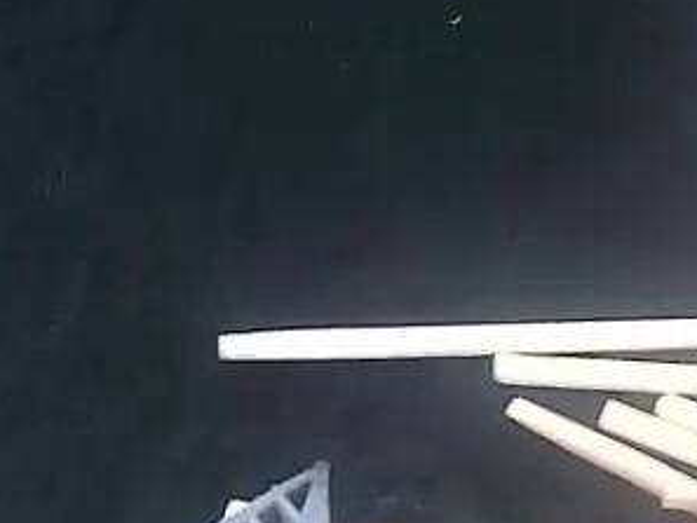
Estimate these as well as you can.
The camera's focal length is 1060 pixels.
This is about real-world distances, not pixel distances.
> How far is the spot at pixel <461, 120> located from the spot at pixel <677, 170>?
about 0.045 m
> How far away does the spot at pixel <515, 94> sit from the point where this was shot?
about 0.219 m
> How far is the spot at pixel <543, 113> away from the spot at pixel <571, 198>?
about 0.019 m
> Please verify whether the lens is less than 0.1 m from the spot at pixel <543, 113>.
no
